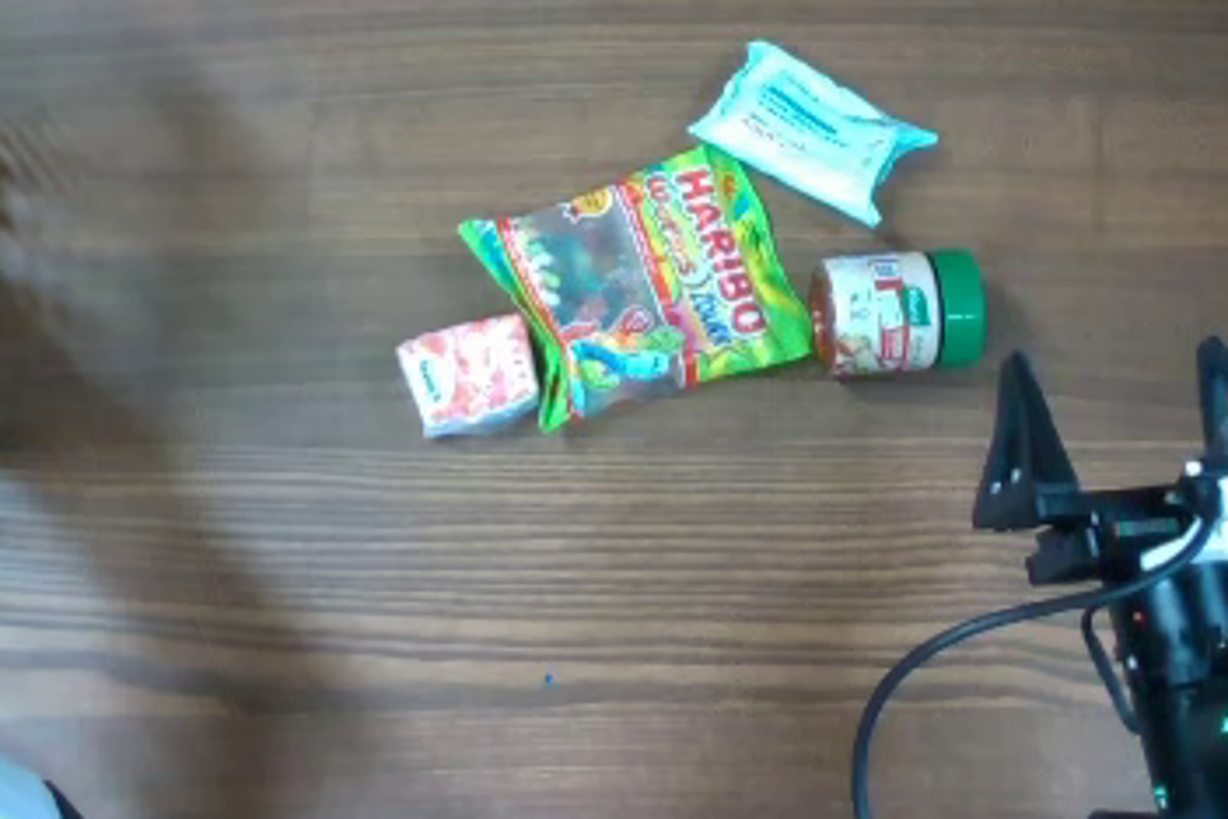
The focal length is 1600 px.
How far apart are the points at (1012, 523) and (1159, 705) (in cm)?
9.5
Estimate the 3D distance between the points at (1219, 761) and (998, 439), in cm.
17.1
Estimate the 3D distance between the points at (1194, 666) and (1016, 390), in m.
0.138
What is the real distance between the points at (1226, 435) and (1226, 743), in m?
0.187
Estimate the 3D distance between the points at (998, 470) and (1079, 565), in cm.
5.6
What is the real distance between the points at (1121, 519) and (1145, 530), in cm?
1.6
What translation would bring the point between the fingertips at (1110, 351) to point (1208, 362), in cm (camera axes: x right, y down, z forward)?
4.8, 0.5, 0.5
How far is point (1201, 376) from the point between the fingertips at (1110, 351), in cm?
5.0
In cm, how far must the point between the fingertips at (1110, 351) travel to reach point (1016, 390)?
5.8
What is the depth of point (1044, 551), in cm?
71.3
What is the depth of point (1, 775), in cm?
68.1
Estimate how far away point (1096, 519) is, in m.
0.670
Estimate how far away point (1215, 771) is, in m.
0.625
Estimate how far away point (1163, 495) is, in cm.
67.8
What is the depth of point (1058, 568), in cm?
69.7
